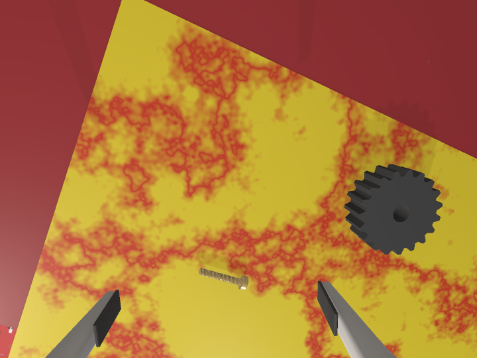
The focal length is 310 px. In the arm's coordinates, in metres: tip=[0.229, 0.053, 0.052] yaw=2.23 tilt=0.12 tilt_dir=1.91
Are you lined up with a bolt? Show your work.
Bolt: pixel (226, 278)
Going straight down, the gripper lands at: (213, 250)
Gap right in the picture ≈ 0.007 m
Gap up in the picture ≈ -0.018 m
Picture right, in the arm's axes = (cos(yaw), sin(yaw)) = (cos(2.23), sin(2.23)) = (-0.612, 0.790)
Picture up, in the arm's axes = (-sin(yaw), cos(yaw)) = (-0.790, -0.612)
Move = gap right × picture right + gap up × picture up = 0.007 × (-0.612, 0.790) + (-0.018) × (-0.790, -0.612) = (0.010, 0.017) m
Target = tip + move = (0.229, 0.053) + (0.010, 0.017) = (0.239, 0.070) m
Distance to move = √(0.010² + 0.017²) = 0.01972 m
Lined up (within 0.02 m)? 0.01972 < 0.02, so yes
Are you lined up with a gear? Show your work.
Gear: pixel (382, 202)
Going straight down, the gripper lands at: (213, 250)
Gap right in the picture ≈ 0.109 m
Gap up in the picture ≈ 0.032 m
Picture right, in the arm's axes = (cos(yaw), sin(yaw)) = (cos(2.23), sin(2.23)) = (-0.612, 0.790)
Picture up, in the arm's axes = (-sin(yaw), cos(yaw)) = (-0.790, -0.612)
Move = gap right × picture right + gap up × picture up = 0.109 × (-0.612, 0.790) + 0.032 × (-0.790, -0.612) = (-0.092, 0.067) m
Target = tip + move = (0.229, 0.053) + (-0.092, 0.067) = (0.137, 0.120) m
Distance to move = √((-0.092)² + 0.067²) = 0.114 m
Lined up (within 0.02 m)? 0.114 ≥ 0.02, so no
